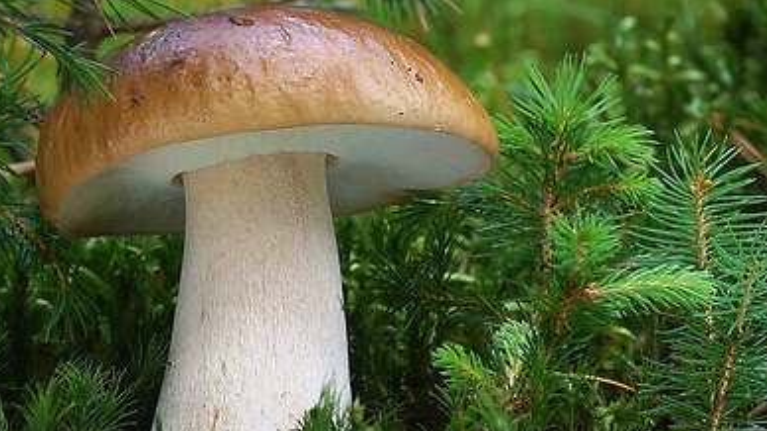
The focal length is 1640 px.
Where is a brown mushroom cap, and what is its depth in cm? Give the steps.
Pixel: (257, 115)
Opposite edges: (40, 143), (471, 91)
Apparent size = √((471 - 40)² + (143 - 91)²) = 434 px
True size ≈ 11.3 cm
Depth = focal length × true size / apparent size = 1640 × 11.3 / 434 = 42.7 cm
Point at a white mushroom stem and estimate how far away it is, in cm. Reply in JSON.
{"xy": [255, 305], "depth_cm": 46.3}
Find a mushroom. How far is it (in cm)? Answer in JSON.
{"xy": [257, 192], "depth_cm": 46.5}
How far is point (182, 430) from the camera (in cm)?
45.7
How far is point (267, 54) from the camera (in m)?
0.42
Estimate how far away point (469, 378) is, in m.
0.42
